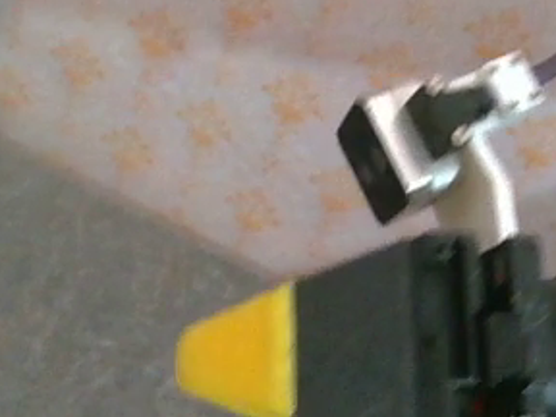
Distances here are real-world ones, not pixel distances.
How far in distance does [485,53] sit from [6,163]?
45.7cm

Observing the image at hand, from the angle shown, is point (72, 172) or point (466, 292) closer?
point (466, 292)

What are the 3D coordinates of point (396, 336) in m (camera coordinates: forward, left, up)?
(0.194, -0.031, -0.033)

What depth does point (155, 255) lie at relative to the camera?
701mm

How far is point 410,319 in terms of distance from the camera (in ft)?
0.643

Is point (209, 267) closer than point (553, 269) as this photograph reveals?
No

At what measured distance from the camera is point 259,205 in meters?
0.750

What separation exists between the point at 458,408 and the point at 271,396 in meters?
0.055

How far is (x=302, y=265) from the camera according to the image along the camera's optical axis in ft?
2.490

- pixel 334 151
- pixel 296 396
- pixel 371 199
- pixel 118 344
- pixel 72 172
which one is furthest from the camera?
pixel 72 172

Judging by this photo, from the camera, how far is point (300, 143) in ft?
2.321

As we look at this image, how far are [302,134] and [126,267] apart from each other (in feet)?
0.647

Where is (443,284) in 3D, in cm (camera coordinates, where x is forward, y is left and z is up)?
(21.0, -4.7, -2.1)

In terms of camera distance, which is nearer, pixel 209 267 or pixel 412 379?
pixel 412 379

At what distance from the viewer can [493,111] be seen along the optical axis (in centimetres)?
24.5

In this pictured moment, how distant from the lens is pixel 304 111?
2.272ft

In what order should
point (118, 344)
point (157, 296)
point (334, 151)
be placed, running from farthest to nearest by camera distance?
point (334, 151) → point (157, 296) → point (118, 344)

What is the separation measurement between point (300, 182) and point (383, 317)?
53.1 centimetres

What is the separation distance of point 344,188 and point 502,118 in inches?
18.06

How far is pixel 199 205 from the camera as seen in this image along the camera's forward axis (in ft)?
2.543

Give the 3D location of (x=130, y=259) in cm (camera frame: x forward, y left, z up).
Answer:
(68.5, 12.9, -4.6)

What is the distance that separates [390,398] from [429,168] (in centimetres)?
8.7

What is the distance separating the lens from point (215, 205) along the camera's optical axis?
768 millimetres
